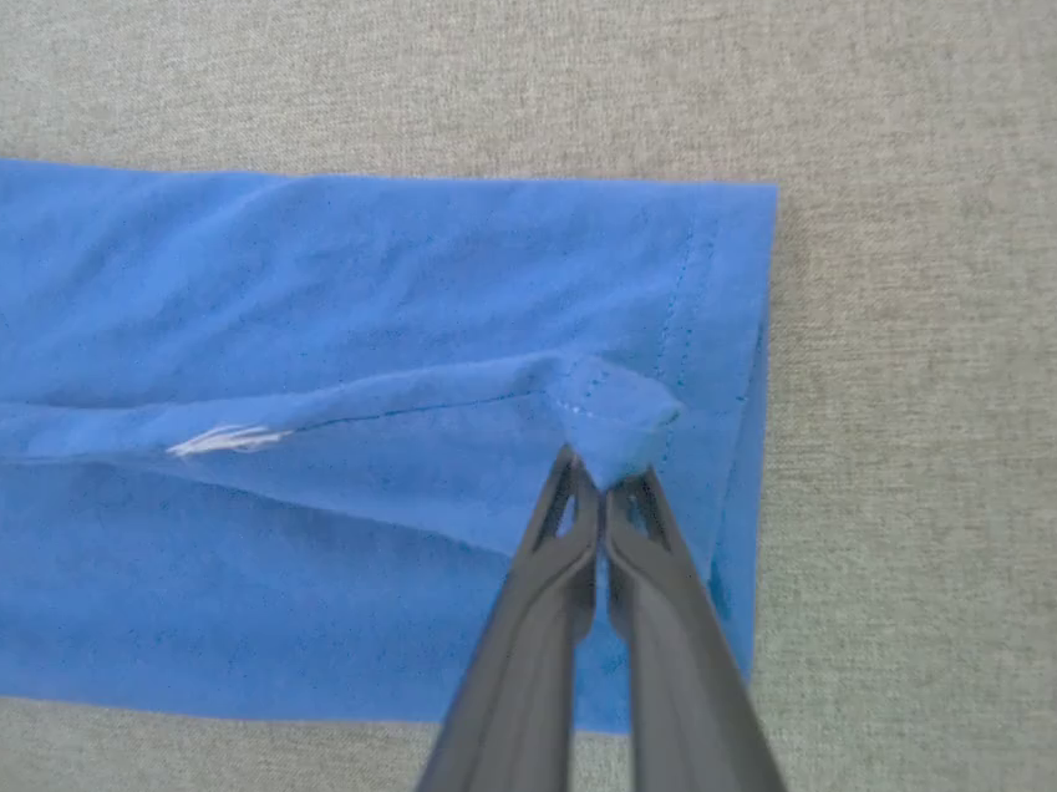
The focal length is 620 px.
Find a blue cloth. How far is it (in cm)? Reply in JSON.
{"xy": [204, 394], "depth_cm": 15.5}
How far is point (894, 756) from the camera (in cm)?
13.5
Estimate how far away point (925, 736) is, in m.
0.134
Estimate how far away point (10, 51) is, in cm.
19.8
